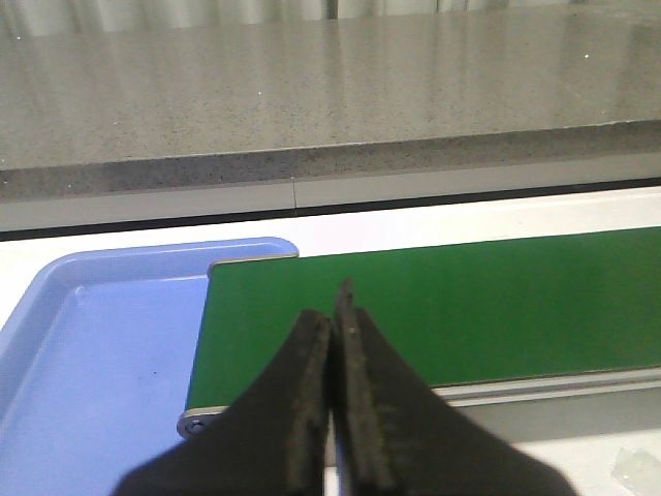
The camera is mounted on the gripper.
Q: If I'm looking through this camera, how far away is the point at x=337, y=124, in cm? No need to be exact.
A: Roughly 63 cm.
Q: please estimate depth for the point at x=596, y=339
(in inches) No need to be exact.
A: Roughly 14 in.
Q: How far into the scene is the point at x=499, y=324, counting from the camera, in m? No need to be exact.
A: Roughly 0.37 m.
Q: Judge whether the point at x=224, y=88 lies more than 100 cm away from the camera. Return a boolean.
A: False
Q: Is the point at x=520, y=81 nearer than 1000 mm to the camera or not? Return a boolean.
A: True
